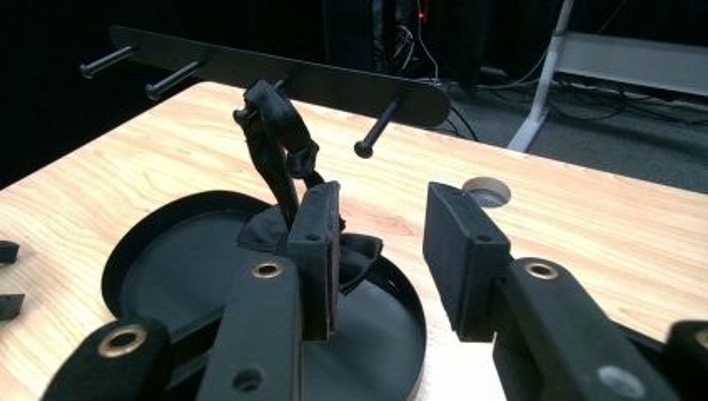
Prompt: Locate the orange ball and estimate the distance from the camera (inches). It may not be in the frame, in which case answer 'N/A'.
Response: N/A

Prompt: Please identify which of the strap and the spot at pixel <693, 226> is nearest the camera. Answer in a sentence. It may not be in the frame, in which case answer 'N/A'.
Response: The strap is closest.

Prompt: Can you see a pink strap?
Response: No.

